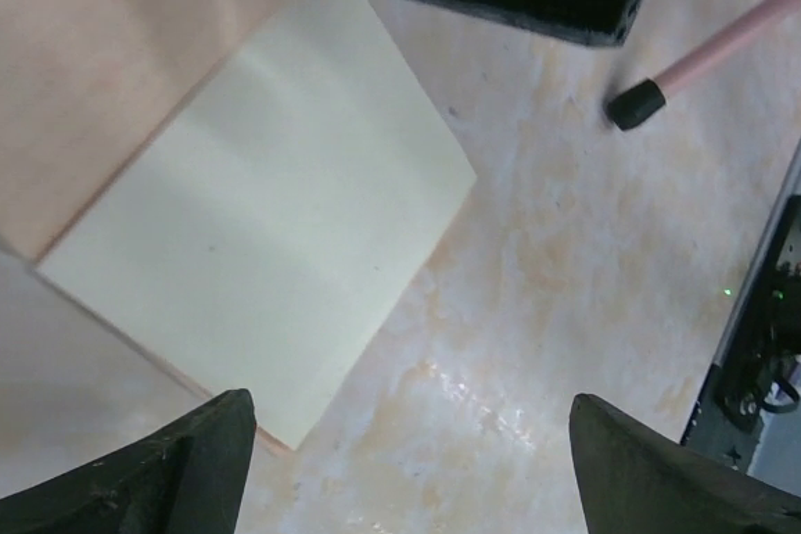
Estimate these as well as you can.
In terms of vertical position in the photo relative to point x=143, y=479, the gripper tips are further up.
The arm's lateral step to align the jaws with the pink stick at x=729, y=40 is 6.3 inches to the right.
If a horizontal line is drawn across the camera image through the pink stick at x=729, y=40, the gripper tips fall below it.
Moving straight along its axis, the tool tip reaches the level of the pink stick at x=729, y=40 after 8.7 inches.
